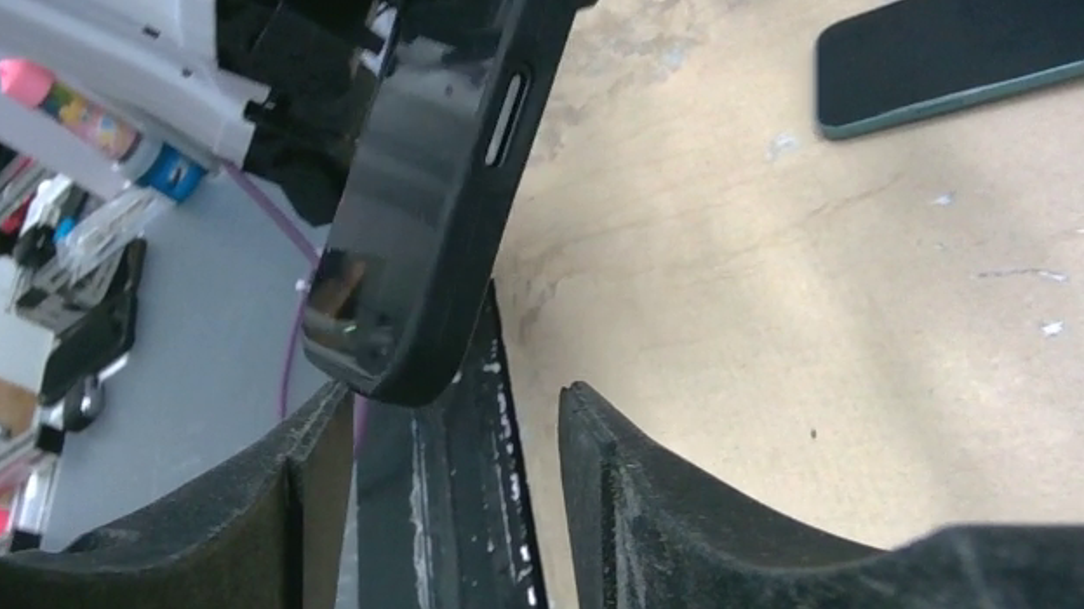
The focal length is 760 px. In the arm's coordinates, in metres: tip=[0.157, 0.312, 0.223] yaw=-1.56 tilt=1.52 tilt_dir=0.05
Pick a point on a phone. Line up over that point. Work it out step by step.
Phone: pixel (1072, 11)
Going straight down, the gripper lands at: (456, 395)
Error right in the picture ~ 0.169 m
Error up in the picture ~ 0.208 m
Picture right, in the arm's axes = (cos(yaw), sin(yaw)) = (cos(-1.56), sin(-1.56)) = (0.011, -1.000)
Picture up, in the arm's axes = (-sin(yaw), cos(yaw)) = (1.000, 0.011)
Move = error right * picture right + error up * picture up = 0.169 * (0.011, -1.000) + 0.208 * (1.000, 0.011) = (0.210, -0.167) m
Target = tip + move = (0.157, 0.312) + (0.210, -0.167) = (0.367, 0.145) m
Distance to move = sqrt(0.210**2 + (-0.167)**2) = 0.268 m
Lined up before the move (within 0.02 m)? 0.268 >= 0.02, so no
